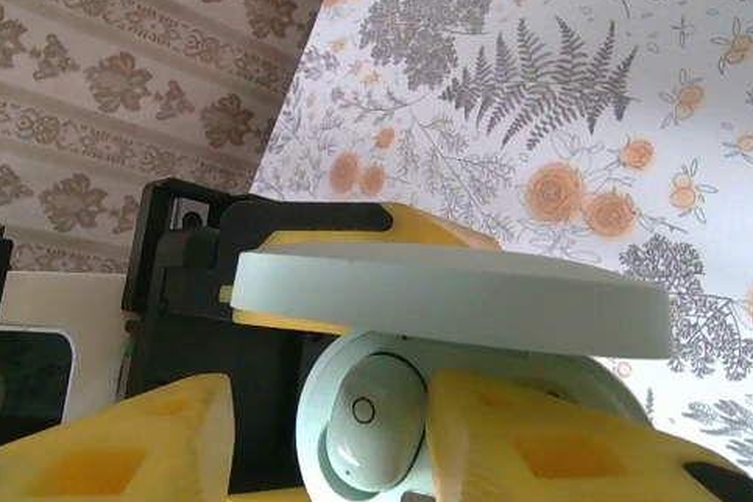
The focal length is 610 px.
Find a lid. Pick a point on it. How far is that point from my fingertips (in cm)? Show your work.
Where the fingertips would meet: pixel (331, 399), depth ≈ 9.3 cm
Lid: pixel (452, 293), depth ≈ 6.6 cm
Ahead = object depth - fingertip depth = 6.6 - 9.3 = -2.7 cm
Right of the fingertips ≈ 1.3 cm
Down from the fingertips ≈ -2.2 cm
Total distance = sqrt(ahead^2 + right^2 + down^2) = sqrt((-2.7)^2 + 1.3^2 + (-2.2)^2) = 3.7 cm
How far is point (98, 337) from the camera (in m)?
0.142
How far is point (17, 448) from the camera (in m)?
0.069
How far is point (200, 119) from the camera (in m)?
0.717
